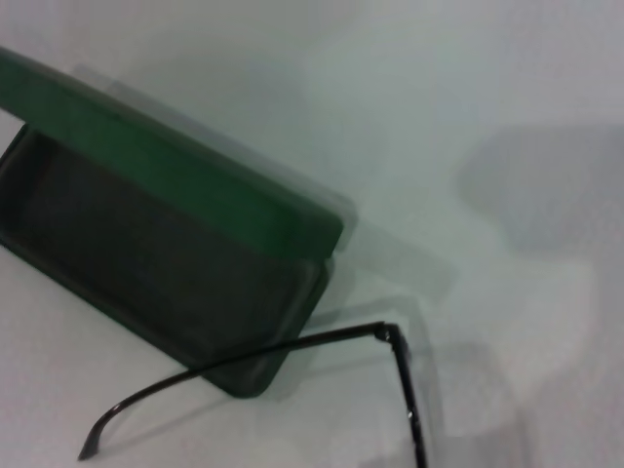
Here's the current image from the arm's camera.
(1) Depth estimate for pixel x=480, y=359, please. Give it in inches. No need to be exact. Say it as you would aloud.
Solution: ten inches
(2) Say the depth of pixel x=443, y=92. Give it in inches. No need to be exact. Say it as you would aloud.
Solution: eleven inches
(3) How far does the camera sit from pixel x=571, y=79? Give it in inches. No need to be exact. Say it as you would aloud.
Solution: eleven inches
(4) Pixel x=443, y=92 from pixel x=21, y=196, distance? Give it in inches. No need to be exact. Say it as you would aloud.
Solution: eight inches
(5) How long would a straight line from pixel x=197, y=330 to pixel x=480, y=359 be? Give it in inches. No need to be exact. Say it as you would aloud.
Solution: five inches
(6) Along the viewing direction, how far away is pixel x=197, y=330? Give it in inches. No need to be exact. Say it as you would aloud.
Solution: eleven inches
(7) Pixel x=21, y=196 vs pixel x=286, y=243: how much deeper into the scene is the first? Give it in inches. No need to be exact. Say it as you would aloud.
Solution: four inches
